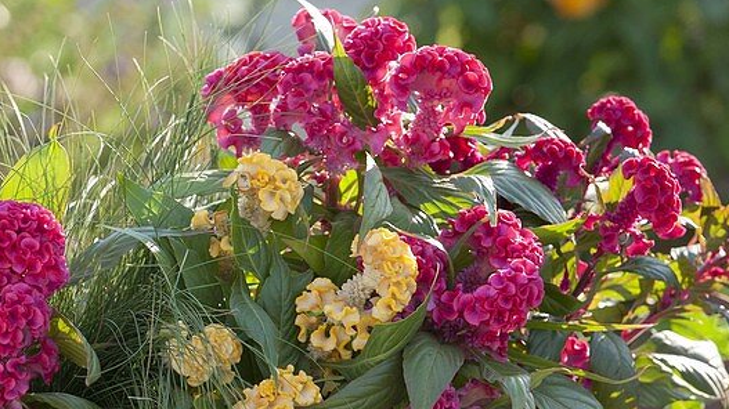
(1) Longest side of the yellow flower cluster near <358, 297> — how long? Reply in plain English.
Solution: About 0.08m, I think.
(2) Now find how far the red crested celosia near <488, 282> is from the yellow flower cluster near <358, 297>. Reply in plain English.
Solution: About 0.07m, straight-line.
